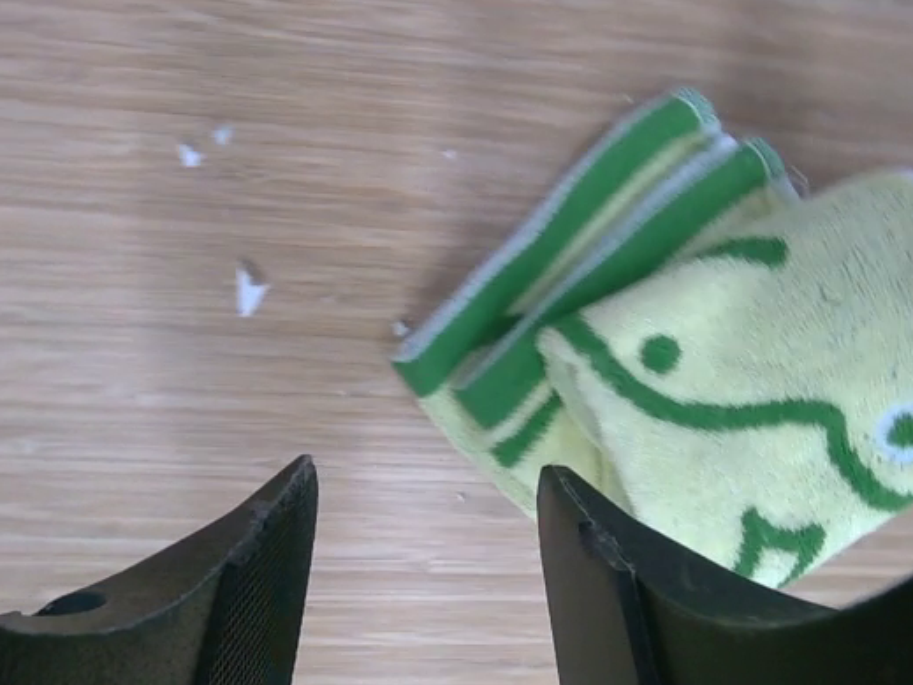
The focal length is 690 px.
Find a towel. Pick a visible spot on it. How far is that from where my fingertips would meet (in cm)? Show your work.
Where the fingertips would meet: pixel (432, 479), depth ~ 14.9 cm
Towel: pixel (781, 390), depth ~ 19.1 cm
Forward = object depth - fingertip depth = 19.1 - 14.9 = 4.2 cm
Right of the fingertips ~ 9.6 cm
Down from the fingertips ~ -2.0 cm
Distance = sqrt(forward**2 + right**2 + down**2) = sqrt(4.2**2 + 9.6**2 + (-2.0)**2) = 10.7 cm
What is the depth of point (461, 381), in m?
0.205
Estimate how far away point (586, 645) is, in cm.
10.3
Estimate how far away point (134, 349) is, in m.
0.209
